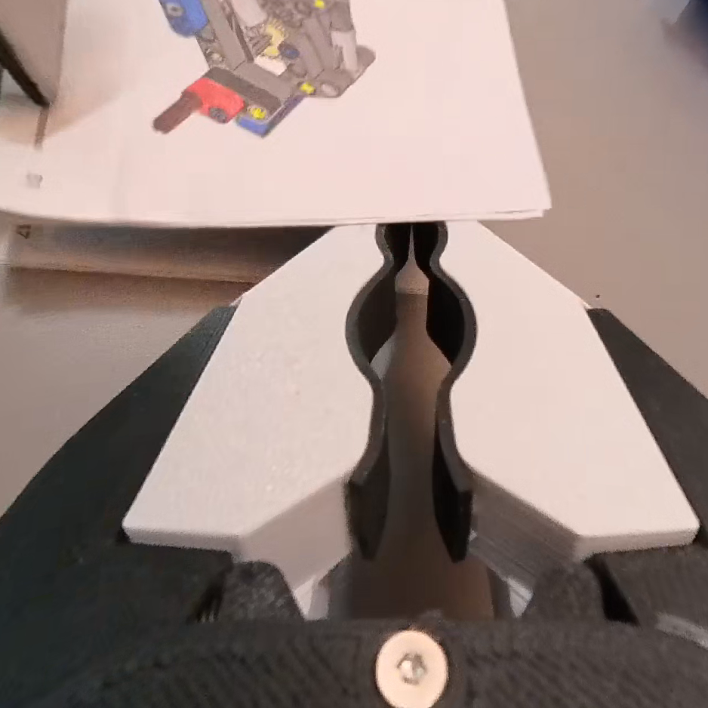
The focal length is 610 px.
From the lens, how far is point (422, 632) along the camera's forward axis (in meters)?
0.06

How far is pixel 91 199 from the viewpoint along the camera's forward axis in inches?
4.43

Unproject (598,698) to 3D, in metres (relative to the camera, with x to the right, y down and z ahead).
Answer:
(0.020, 0.026, 0.052)

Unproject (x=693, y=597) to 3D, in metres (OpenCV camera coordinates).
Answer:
(0.033, 0.023, 0.061)

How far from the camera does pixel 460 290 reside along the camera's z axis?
98 millimetres

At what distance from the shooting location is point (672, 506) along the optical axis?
67 millimetres

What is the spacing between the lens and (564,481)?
0.232 ft

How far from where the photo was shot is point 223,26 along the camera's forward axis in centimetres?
12.1

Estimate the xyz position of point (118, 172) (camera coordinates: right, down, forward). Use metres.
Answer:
(-0.043, -0.035, 0.114)

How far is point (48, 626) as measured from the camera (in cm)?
6.4

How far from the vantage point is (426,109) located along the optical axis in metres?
0.13

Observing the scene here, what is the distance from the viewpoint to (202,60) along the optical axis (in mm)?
120
